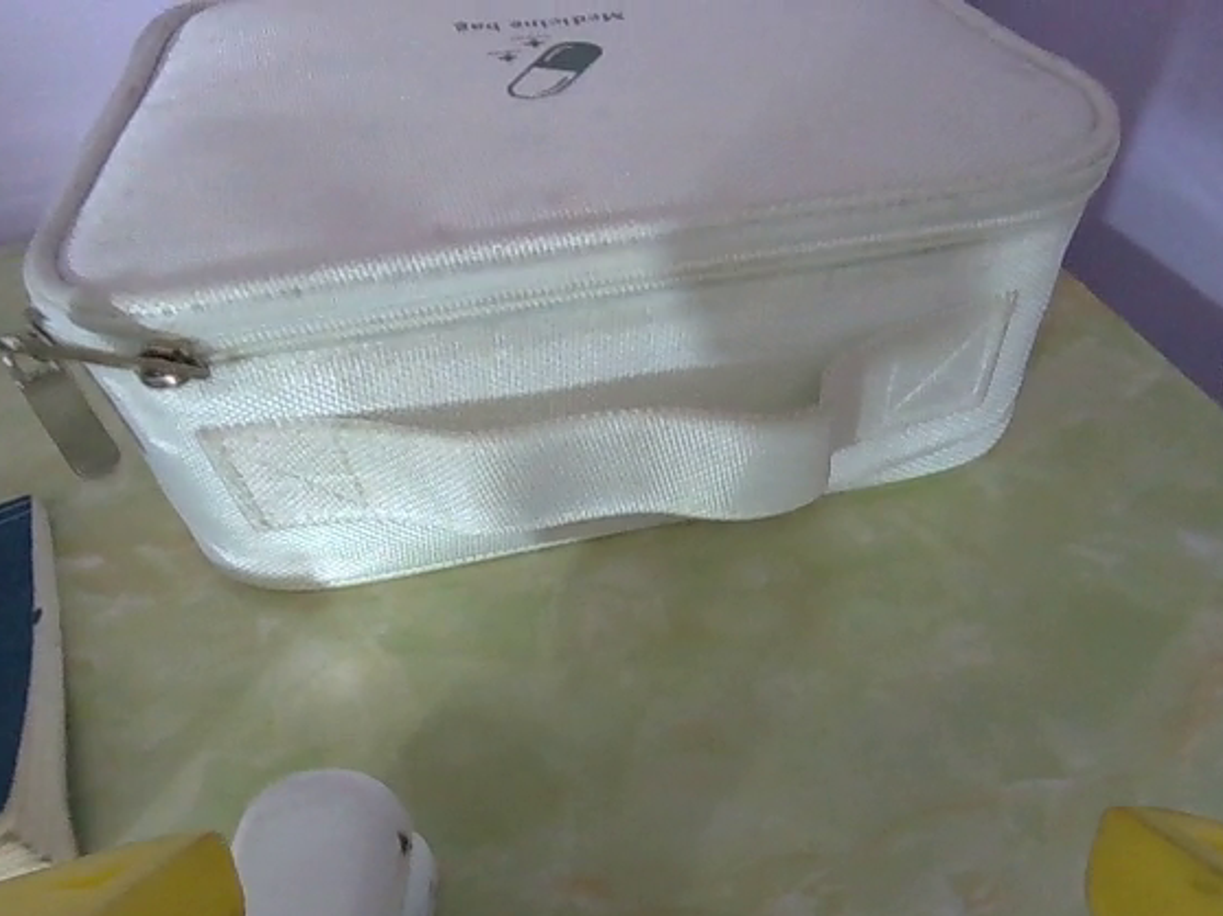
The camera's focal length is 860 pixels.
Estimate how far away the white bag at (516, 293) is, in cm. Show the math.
True size ~ 22.8 cm
Edges: (27, 293), (1050, 293)
Size in pixels = 1050 - 27 = 1023 px
Depth = focal length * true size / size in pixels = 860 * 22.8 / 1023 = 19.2 cm
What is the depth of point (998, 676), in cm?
20.6
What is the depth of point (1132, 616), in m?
0.21
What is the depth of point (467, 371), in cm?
18.1
